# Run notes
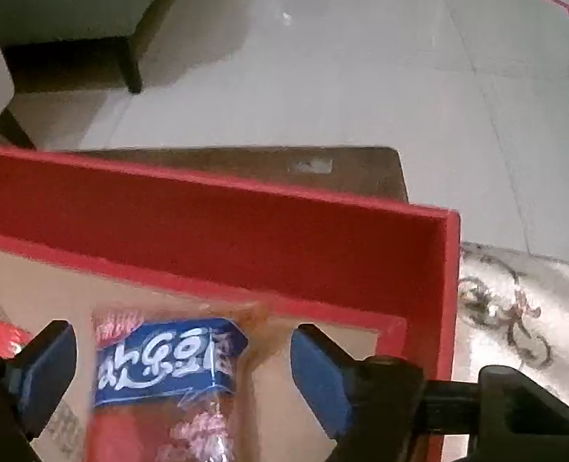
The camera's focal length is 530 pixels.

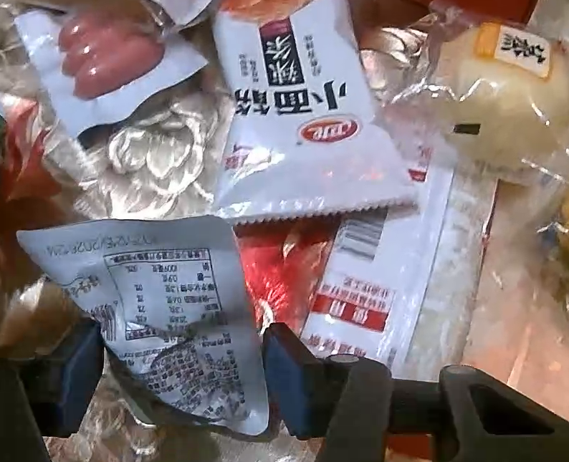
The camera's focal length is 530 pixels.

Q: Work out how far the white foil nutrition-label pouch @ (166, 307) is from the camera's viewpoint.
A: About 127 mm.
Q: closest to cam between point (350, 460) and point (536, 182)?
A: Point (350, 460).
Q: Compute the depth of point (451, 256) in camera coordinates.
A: About 192 mm.
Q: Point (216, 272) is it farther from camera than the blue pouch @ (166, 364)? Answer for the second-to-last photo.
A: Yes.
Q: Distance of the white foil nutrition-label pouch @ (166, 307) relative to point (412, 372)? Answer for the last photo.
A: About 93 mm.
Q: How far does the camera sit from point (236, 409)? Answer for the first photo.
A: About 187 mm.
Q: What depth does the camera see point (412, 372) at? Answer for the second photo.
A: About 176 mm.
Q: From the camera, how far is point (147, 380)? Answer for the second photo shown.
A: About 134 mm.
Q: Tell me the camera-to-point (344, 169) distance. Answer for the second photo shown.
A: About 188 mm.
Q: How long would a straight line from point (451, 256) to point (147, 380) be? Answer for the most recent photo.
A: About 117 mm.
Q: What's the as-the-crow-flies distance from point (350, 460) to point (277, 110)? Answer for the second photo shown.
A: About 152 mm.
